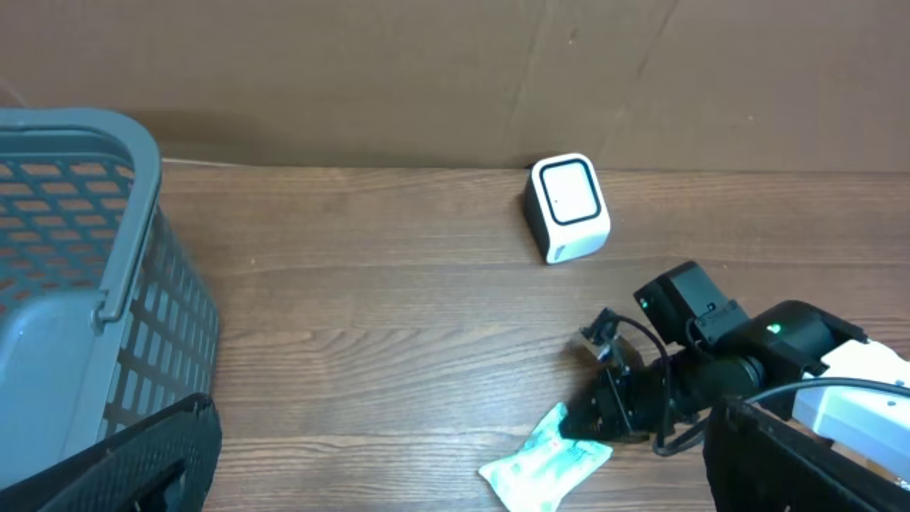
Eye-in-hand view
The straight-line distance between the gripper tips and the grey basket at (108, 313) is 11.6 in.
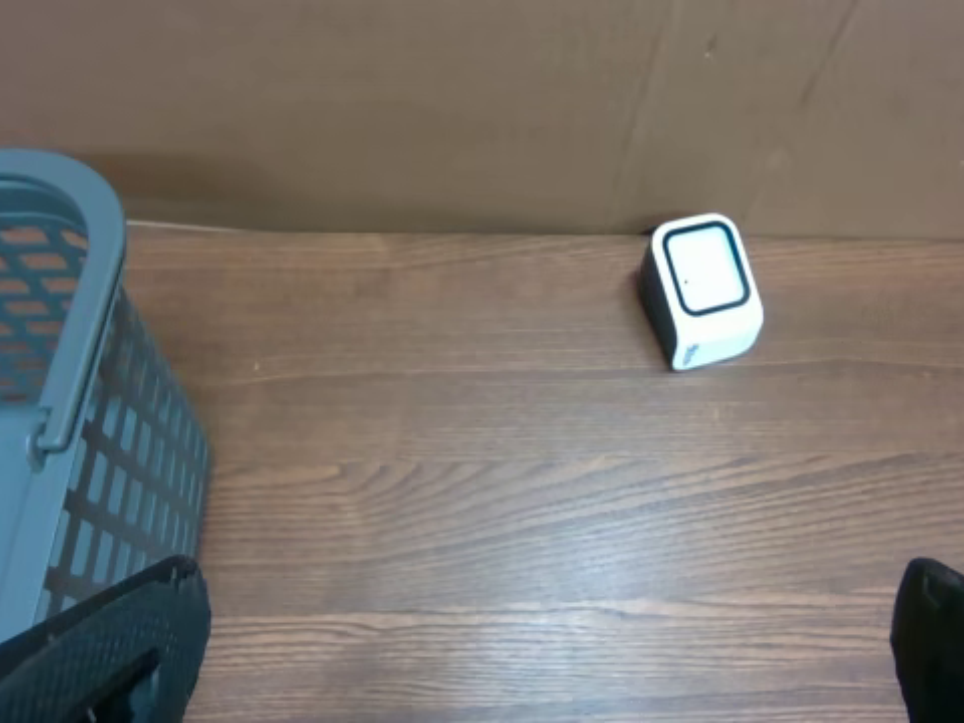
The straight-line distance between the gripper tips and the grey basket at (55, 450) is 11.7 in.
